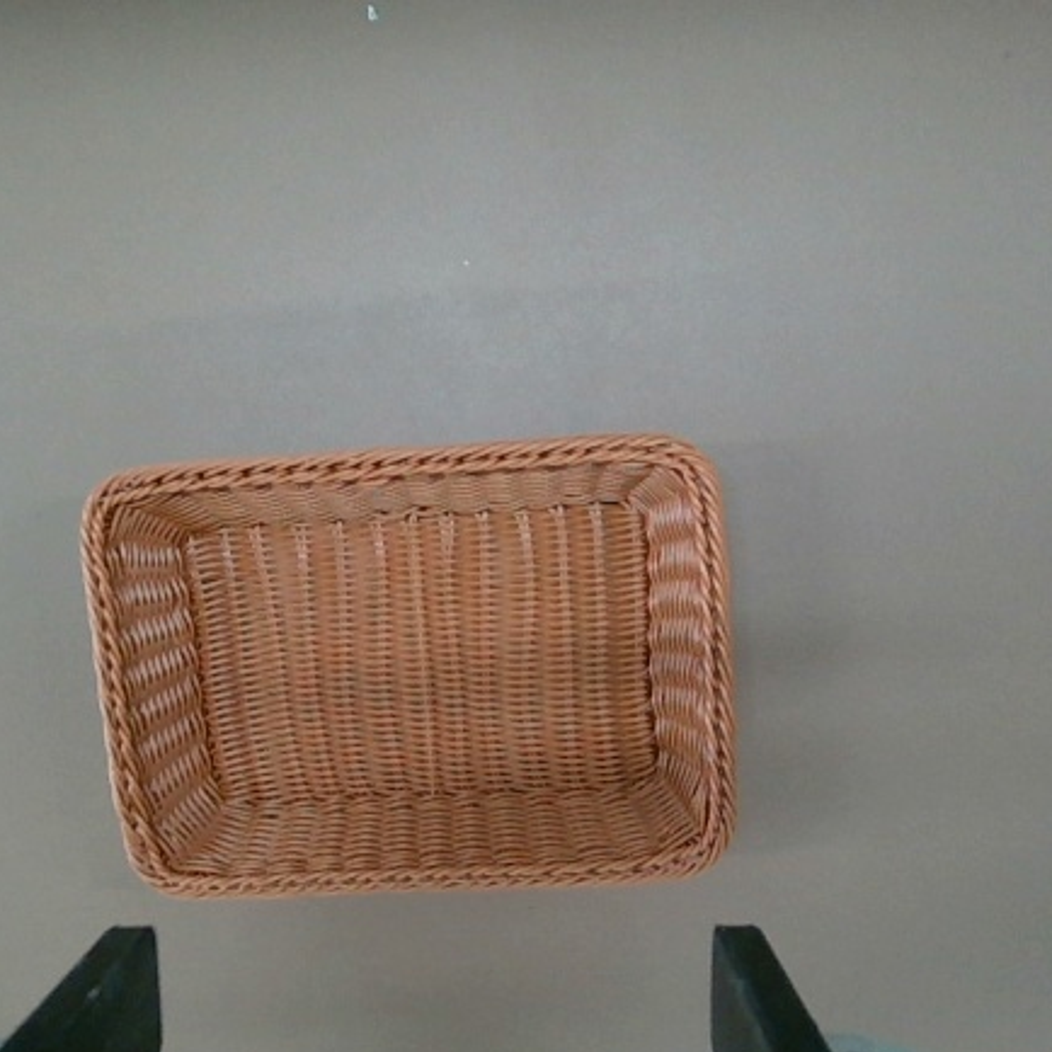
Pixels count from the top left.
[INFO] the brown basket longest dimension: 341mm.
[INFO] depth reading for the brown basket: 564mm.
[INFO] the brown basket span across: 239mm.
